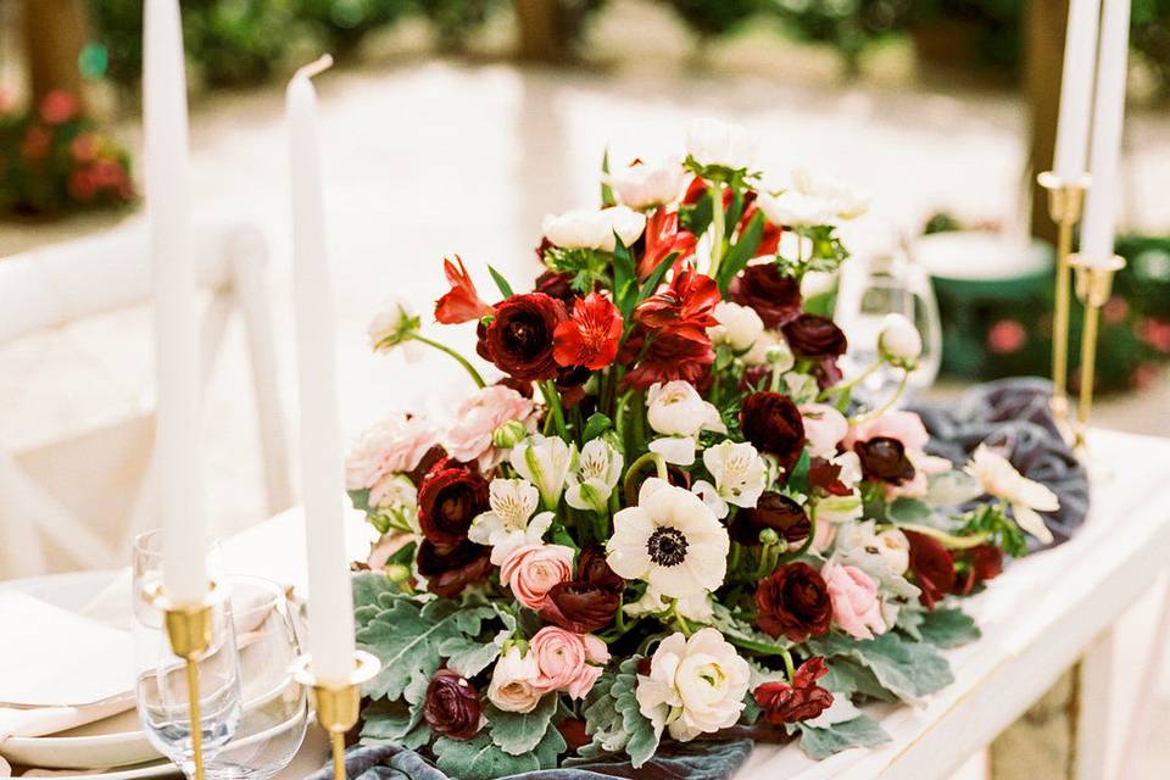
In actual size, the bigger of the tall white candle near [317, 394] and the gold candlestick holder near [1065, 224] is the tall white candle.
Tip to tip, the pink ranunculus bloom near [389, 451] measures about 0.2 feet.
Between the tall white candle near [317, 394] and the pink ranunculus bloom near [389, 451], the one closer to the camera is the tall white candle.
